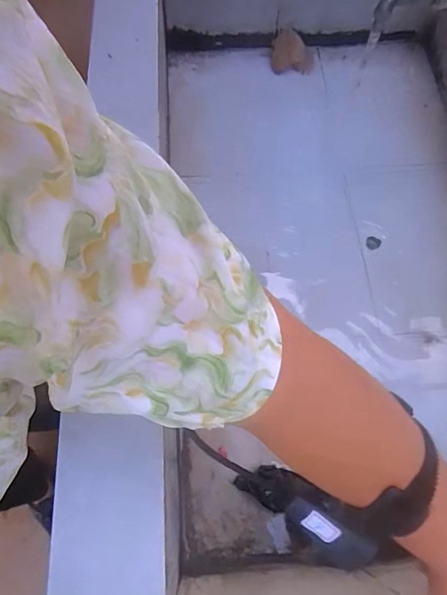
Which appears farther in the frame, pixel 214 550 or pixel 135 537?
pixel 214 550

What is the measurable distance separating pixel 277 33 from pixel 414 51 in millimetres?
274

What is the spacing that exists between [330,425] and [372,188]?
544mm

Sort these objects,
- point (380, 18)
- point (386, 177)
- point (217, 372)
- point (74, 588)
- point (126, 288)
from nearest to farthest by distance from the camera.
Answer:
1. point (126, 288)
2. point (217, 372)
3. point (74, 588)
4. point (380, 18)
5. point (386, 177)

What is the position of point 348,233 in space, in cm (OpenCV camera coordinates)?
(19.5, -10.0, 65.3)

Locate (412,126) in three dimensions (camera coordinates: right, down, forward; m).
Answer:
(0.345, -0.314, 0.760)

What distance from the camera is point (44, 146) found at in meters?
0.101

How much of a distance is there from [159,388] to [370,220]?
0.590m

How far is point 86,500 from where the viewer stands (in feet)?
1.146

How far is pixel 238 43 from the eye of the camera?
2.712 ft

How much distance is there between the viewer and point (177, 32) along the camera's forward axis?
2.598 ft

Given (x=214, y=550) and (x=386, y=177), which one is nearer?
(x=214, y=550)

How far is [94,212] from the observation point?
126 mm

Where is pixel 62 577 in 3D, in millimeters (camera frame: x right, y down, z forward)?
(-124, 216, 327)

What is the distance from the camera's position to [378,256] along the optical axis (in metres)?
0.680

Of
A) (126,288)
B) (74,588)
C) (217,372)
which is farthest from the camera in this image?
(74,588)

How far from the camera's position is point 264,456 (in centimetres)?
53.6

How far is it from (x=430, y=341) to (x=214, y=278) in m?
0.542

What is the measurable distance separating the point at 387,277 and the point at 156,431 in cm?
46.5

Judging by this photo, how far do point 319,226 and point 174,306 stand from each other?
1.784 ft

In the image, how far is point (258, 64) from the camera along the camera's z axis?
0.852m

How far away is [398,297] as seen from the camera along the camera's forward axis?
0.653 meters

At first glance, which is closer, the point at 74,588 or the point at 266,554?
the point at 74,588
